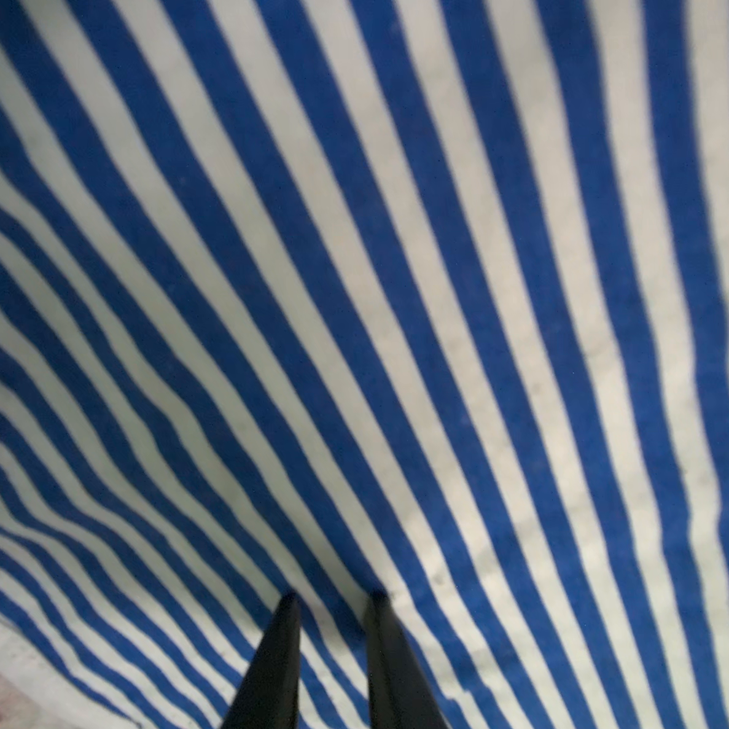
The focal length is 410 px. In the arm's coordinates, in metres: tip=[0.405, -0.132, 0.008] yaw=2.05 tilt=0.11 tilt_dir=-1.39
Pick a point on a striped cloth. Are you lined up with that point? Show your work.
Striped cloth: at (229, 303)
Spot straight below the gripper: (324, 600)
Error right in the image ≈ -0.016 m
Error up in the image ≈ 0.066 m
Image right, in the arm's axes = (cos(yaw), sin(yaw)) = (cos(2.05), sin(2.05)) = (-0.461, 0.887)
Image up, in the arm's axes = (-sin(yaw), cos(yaw)) = (-0.887, -0.461)
Move = error right × image right + error up × image up = -0.016 × (-0.461, 0.887) + 0.066 × (-0.887, -0.461) = (-0.051, -0.045) m
Target = tip + move = (0.405, -0.132) + (-0.051, -0.045) = (0.354, -0.177) m
Distance to move = √((-0.051)² + (-0.045)²) = 0.068 m
Lined up (within 0.02 m)? 0.068 ≥ 0.02, so no
